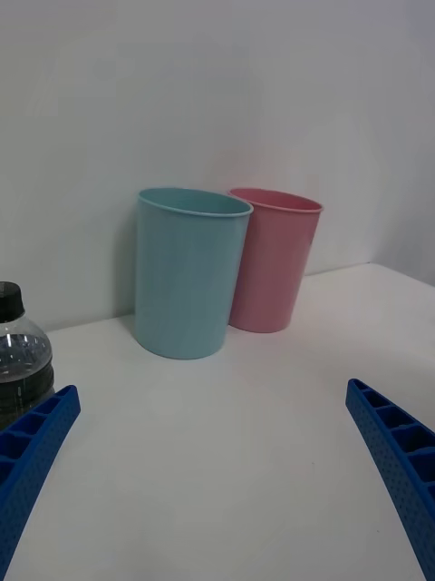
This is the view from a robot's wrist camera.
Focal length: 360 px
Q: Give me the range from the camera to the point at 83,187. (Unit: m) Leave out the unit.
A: 0.495
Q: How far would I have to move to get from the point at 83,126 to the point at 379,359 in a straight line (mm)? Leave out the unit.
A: 561
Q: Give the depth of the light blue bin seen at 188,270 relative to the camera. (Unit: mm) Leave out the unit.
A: 463
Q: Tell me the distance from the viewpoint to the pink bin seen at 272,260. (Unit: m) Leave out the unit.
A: 0.566
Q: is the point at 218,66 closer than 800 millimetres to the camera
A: yes
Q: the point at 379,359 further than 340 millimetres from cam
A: yes
